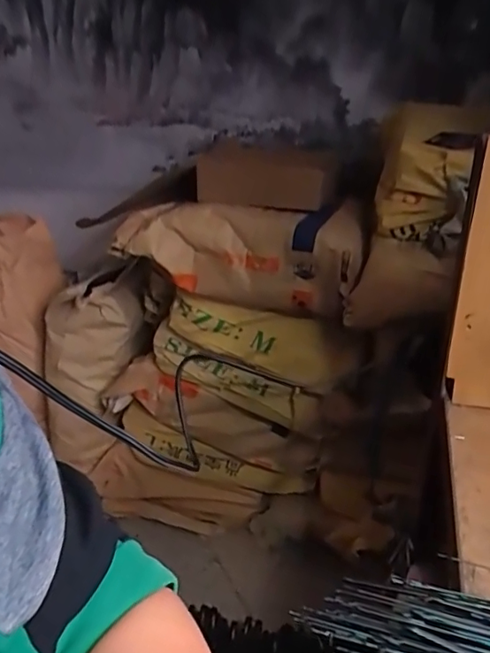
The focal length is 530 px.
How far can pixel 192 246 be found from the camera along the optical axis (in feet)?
3.647

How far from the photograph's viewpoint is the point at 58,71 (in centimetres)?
163.8

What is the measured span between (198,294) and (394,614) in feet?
2.953

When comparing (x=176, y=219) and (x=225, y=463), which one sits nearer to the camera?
(x=176, y=219)

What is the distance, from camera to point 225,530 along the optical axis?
57.15 inches

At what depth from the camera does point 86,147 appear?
167.2 centimetres

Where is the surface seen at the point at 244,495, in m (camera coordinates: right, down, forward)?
(-0.001, 0.459, 1.422)

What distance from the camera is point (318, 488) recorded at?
1.332m

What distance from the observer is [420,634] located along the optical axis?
32.0 cm

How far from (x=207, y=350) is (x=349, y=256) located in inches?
17.46

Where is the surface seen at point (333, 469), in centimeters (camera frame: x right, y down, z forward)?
(22.5, 36.2, 133.0)

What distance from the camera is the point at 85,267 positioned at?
1.836 meters

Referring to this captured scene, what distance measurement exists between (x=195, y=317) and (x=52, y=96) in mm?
981

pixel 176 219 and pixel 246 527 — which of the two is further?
pixel 246 527

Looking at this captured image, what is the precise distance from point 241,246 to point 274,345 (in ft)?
0.773

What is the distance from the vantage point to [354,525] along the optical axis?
1.262m

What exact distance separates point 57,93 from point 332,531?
60.20 inches

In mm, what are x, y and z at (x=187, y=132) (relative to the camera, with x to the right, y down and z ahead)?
(-169, -574, 1553)

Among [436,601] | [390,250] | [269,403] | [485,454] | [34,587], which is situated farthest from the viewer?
[269,403]

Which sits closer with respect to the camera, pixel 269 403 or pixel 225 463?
pixel 269 403

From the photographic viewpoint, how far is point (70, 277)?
191.0 centimetres

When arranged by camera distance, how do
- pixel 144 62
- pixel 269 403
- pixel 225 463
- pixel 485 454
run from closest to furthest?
pixel 485 454 < pixel 269 403 < pixel 225 463 < pixel 144 62

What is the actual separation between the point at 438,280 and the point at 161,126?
1002mm
